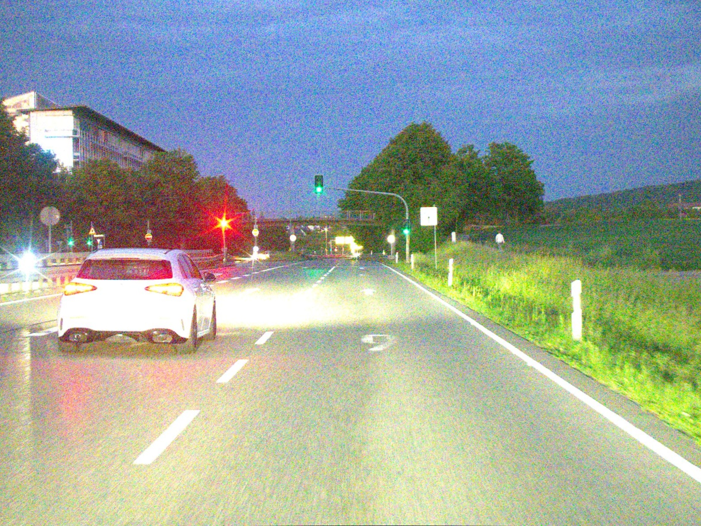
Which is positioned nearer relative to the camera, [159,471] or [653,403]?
[159,471]

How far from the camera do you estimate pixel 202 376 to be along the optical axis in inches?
671

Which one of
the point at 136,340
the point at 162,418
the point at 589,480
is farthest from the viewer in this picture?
the point at 136,340

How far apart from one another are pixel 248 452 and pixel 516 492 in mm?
2492

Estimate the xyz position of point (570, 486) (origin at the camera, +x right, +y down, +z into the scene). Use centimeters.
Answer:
(138, 139, 943)

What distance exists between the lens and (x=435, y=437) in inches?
466

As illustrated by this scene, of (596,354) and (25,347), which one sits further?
(25,347)

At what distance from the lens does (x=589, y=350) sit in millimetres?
20379

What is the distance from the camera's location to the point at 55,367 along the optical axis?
17933mm

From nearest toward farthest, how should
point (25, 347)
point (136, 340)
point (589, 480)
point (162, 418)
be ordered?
point (589, 480)
point (162, 418)
point (136, 340)
point (25, 347)

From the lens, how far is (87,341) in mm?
18478

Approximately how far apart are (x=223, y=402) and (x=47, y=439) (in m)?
2.98

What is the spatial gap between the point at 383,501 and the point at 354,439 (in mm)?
2771

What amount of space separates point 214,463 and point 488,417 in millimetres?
3595

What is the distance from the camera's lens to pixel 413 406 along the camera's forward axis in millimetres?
14047

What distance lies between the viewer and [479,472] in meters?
9.96

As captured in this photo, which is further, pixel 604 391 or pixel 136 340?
pixel 136 340

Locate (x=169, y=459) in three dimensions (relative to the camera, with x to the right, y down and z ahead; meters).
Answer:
(-1.27, 1.37, 10.59)

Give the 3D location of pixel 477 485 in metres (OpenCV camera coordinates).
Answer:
(0.81, 1.39, 9.48)

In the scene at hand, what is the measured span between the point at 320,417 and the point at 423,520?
484 centimetres

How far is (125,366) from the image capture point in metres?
18.4

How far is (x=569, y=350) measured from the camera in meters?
21.8

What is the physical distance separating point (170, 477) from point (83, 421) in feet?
10.4
